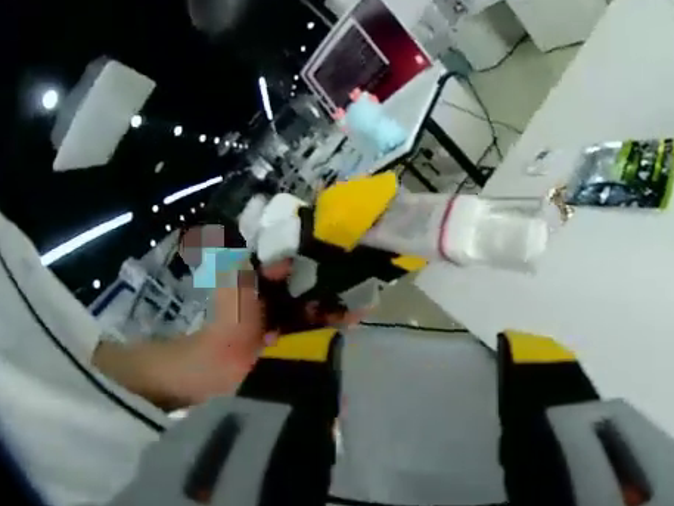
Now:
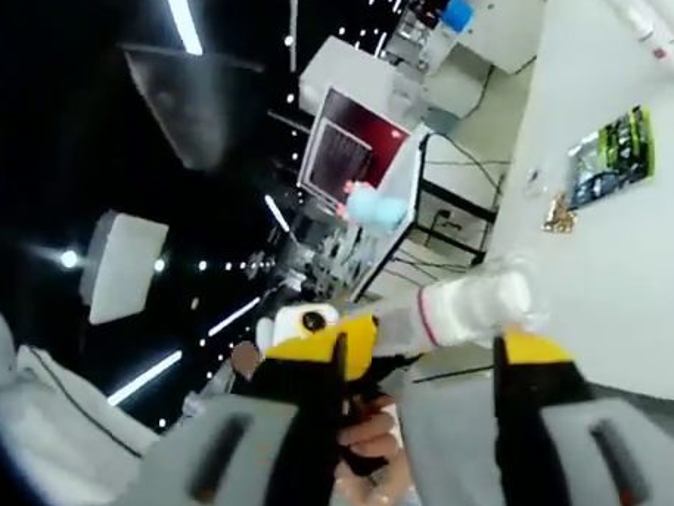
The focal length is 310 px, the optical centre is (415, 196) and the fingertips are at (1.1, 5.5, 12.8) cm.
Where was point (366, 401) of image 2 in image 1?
[320, 313]
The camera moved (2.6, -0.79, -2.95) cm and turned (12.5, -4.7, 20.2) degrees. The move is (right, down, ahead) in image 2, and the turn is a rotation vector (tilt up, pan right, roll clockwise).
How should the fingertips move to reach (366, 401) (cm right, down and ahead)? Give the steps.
Match in image 1: (320, 313)
Lens distortion: too large to triangulate
Depth ≈ 19.7 cm
Right of the camera ≈ -3.8 cm
Down from the camera ≈ 15.7 cm
Offset = (right, down, depth) - fingertips = (-3.8, 15.7, 19.7) - (1.1, 5.5, 12.8) = (-4.9, 10.2, 6.9) cm
Is that point where the fingertips would close? no
